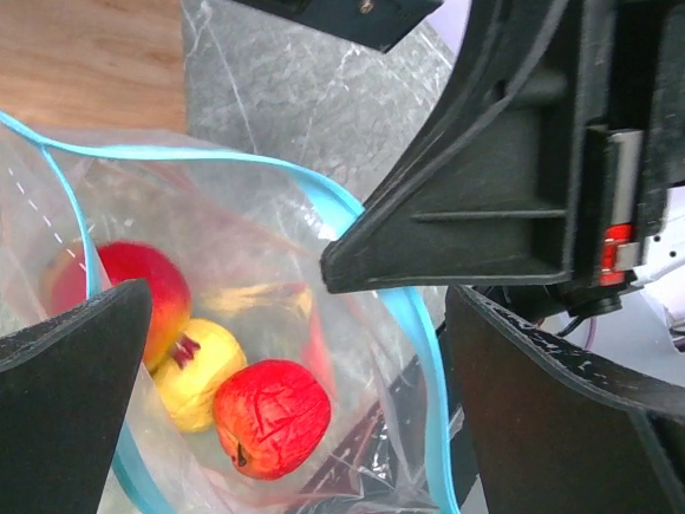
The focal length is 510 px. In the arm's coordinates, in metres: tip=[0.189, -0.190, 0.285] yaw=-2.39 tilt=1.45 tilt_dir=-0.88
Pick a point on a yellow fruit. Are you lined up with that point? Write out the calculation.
Yellow fruit: pixel (188, 378)
Spot straight below the gripper: (121, 434)
Gap right in the picture ~ 0.016 m
Gap up in the picture ~ 0.018 m
Picture right, in the arm's axes = (cos(yaw), sin(yaw)) = (cos(-2.39), sin(-2.39)) = (-0.731, -0.683)
Picture up, in the arm's axes = (-sin(yaw), cos(yaw)) = (0.683, -0.731)
Move = gap right * picture right + gap up * picture up = 0.016 * (-0.731, -0.683) + 0.018 * (0.683, -0.731) = (0.001, -0.024) m
Goal = tip + move = (0.189, -0.190) + (0.001, -0.024) = (0.190, -0.214) m
Length of the move = sqrt(0.001**2 + (-0.024)**2) = 0.024 m
Lined up (within 0.02 m)? 0.024 >= 0.02, so no
